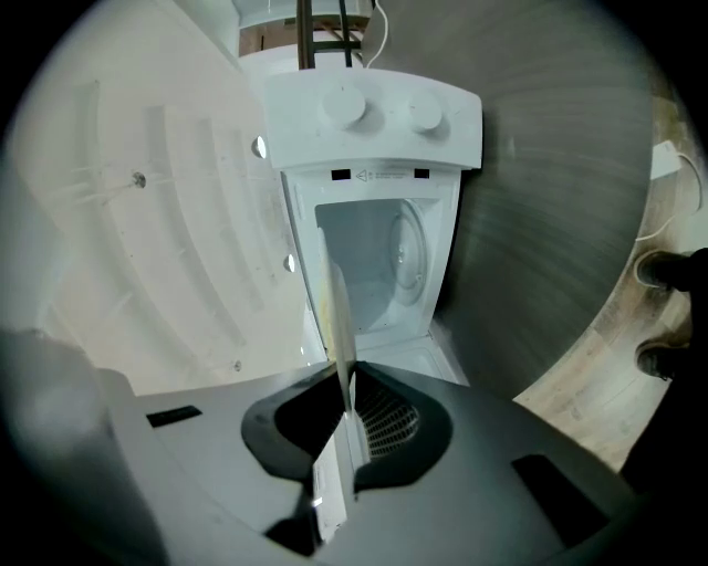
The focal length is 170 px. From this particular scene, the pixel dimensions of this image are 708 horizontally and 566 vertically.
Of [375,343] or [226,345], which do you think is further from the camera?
[226,345]

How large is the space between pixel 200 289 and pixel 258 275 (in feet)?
7.58

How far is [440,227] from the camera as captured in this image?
236mm

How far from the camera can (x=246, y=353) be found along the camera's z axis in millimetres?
3736

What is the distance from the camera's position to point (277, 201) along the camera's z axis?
21.489ft

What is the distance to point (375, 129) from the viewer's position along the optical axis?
129 mm

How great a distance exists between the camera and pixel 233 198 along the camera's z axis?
150.49 inches

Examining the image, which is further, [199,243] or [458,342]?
[199,243]

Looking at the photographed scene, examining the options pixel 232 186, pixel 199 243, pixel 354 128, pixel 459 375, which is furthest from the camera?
pixel 232 186

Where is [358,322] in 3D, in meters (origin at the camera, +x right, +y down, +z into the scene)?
(0.013, 0.098, 0.407)

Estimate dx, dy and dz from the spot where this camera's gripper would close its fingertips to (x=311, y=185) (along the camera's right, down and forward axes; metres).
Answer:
(-0.042, -0.167, 0.070)

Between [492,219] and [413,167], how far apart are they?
0.414 feet

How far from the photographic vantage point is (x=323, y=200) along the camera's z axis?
0.622 ft

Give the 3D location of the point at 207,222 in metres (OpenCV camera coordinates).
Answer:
(-3.318, -1.364, 2.969)

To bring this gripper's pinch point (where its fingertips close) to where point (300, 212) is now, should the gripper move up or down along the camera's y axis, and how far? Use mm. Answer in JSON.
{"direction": "up", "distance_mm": 139}

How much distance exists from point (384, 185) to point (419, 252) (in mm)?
155

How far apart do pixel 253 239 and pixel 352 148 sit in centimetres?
591.5

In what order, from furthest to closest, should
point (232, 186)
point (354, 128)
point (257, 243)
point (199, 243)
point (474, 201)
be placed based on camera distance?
point (257, 243)
point (232, 186)
point (199, 243)
point (474, 201)
point (354, 128)

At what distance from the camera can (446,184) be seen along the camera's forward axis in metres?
0.20

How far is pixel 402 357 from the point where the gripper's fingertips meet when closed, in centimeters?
27.1

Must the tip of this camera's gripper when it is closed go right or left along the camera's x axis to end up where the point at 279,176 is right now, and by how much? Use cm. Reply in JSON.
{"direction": "left", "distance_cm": 7.7}

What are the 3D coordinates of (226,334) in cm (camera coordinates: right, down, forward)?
(-302.3, 123.0, 332.6)

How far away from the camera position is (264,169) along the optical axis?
535.8 cm

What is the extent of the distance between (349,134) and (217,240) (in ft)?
15.37

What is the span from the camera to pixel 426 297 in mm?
309

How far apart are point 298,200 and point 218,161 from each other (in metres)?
5.29

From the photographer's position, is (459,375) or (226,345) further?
(226,345)
